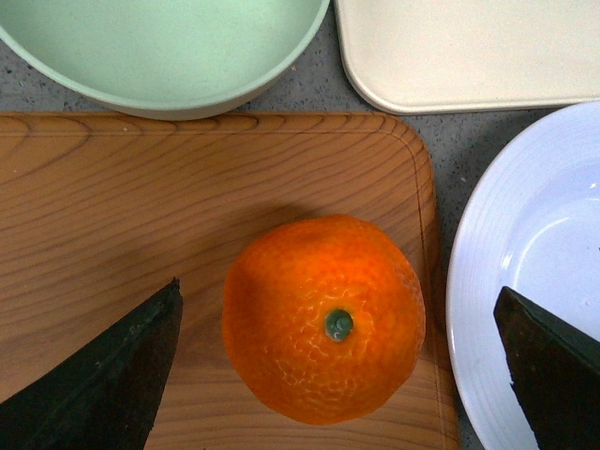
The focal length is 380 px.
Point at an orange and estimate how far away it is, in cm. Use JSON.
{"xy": [323, 311], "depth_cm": 11.1}
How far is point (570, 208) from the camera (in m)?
0.212
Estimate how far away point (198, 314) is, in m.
0.171
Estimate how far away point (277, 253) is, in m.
0.120
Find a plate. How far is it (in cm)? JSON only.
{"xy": [528, 234], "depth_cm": 20.5}
